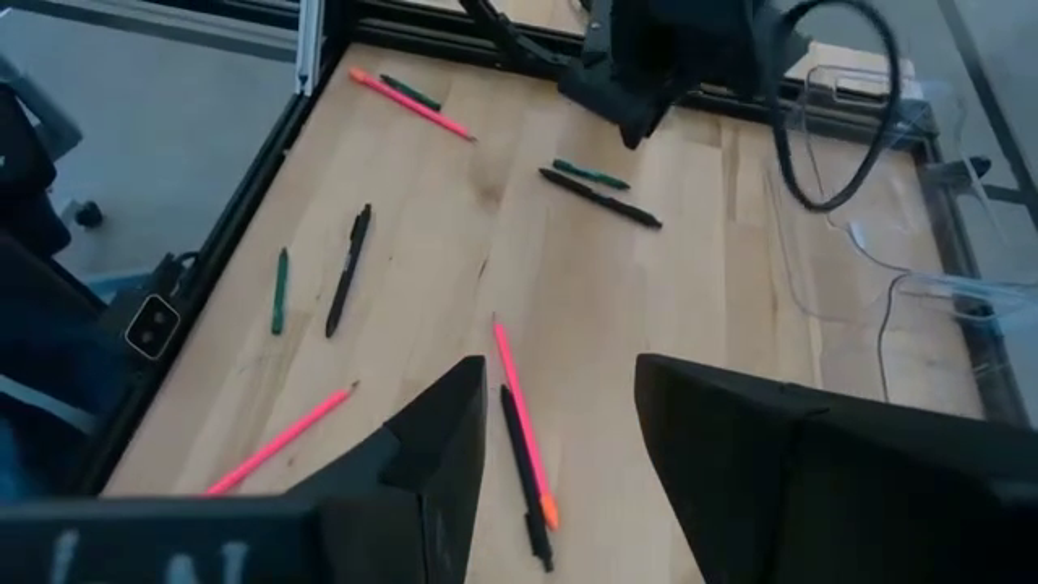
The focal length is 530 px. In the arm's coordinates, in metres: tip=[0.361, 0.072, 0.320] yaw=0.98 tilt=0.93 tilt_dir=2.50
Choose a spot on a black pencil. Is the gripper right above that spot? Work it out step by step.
Black pencil: pixel (536, 513)
Where the gripper would land: (503, 556)
Offset right in the picture ≈ 0.025 m
Offset up in the picture ≈ 0.030 m
Picture right, in the arm's axes = (cos(yaw), sin(yaw)) = (cos(0.98), sin(0.98)) = (0.557, 0.830)
Picture up, in the arm's axes = (-sin(yaw), cos(yaw)) = (-0.830, 0.557)
Move = offset right × picture right + offset up × picture up = 0.025 × (0.557, 0.830) + 0.030 × (-0.830, 0.557) = (-0.011, 0.037) m
Goal = tip + move = (0.361, 0.072) + (-0.011, 0.037) = (0.350, 0.109) m
Length of the move = √((-0.011)² + 0.037²) = 0.039 m
Lined up (within 0.02 m)? 0.039 ≥ 0.02, so no
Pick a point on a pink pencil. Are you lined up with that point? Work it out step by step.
Pink pencil: pixel (341, 396)
Where the gripper would land: (503, 556)
Offset right in the picture ≈ -0.136 m
Offset up in the picture ≈ 0.117 m
Picture right, in the arm's axes = (cos(yaw), sin(yaw)) = (cos(0.98), sin(0.98)) = (0.557, 0.830)
Picture up, in the arm's axes = (-sin(yaw), cos(yaw)) = (-0.830, 0.557)
Move = offset right × picture right + offset up × picture up = -0.136 × (0.557, 0.830) + 0.117 × (-0.830, 0.557) = (-0.173, -0.048) m
Goal = tip + move = (0.361, 0.072) + (-0.173, -0.048) = (0.188, 0.024) m
Length of the move = √((-0.173)² + (-0.048)²) = 0.180 m
Lined up (within 0.02 m)? 0.180 ≥ 0.02, so no
